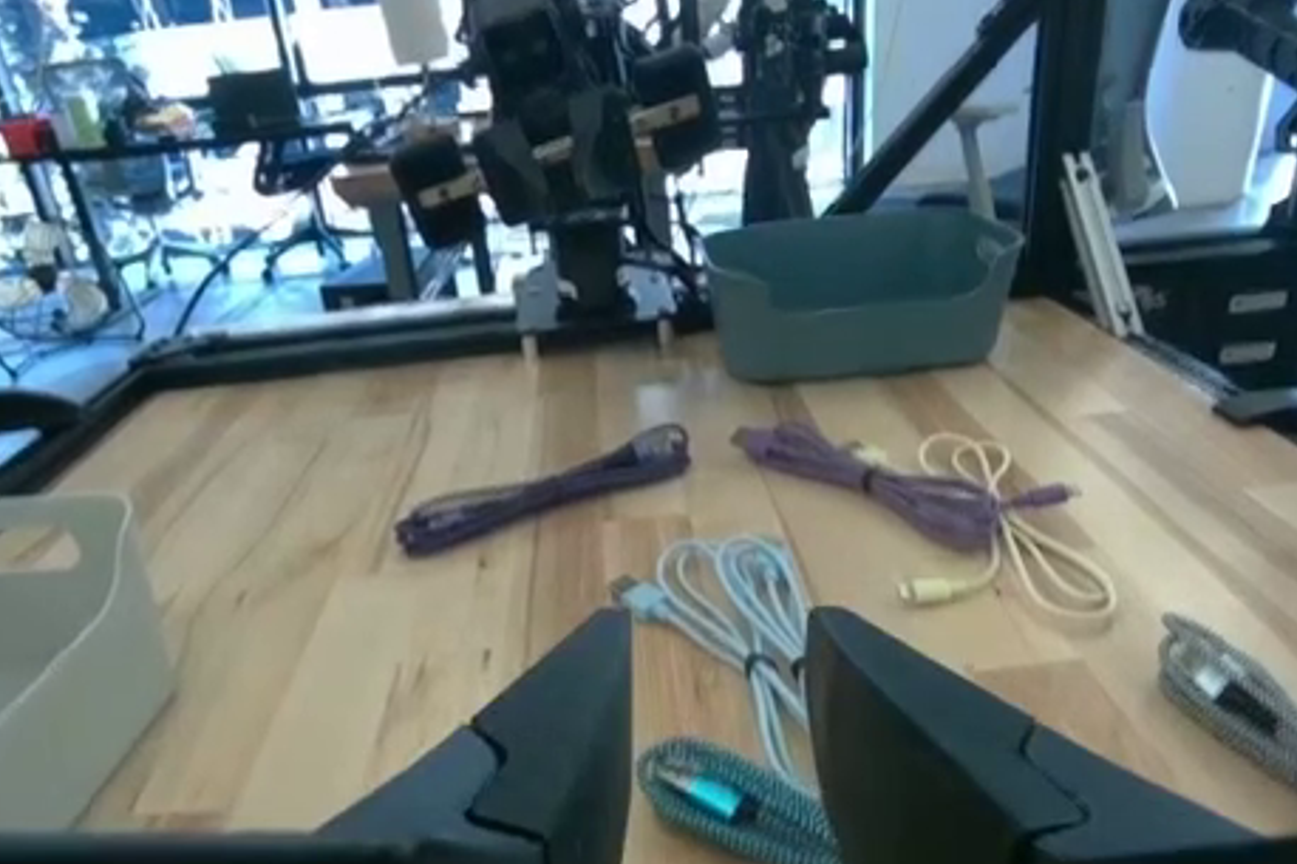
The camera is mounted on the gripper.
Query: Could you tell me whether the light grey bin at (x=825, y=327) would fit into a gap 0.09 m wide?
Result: no
